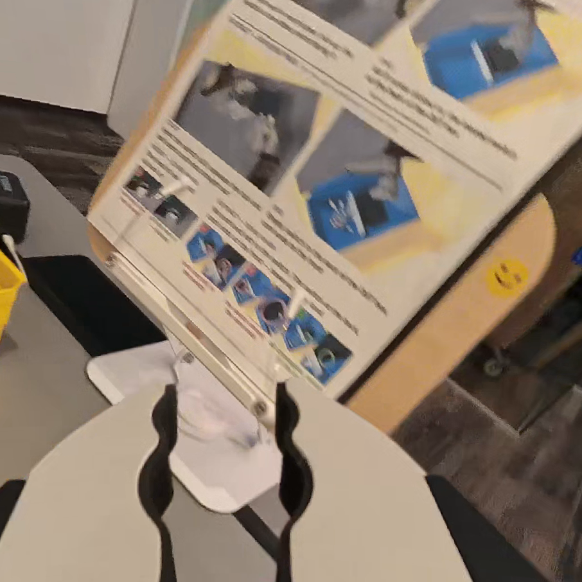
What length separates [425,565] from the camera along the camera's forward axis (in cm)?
7.2

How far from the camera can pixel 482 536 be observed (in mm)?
79

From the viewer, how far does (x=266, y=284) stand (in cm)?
41.3

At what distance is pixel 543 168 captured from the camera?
14.32 inches

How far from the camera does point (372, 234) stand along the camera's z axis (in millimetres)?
393

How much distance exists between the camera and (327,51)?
1.437 feet

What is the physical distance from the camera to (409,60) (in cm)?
41.7

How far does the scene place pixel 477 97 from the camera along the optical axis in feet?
1.290
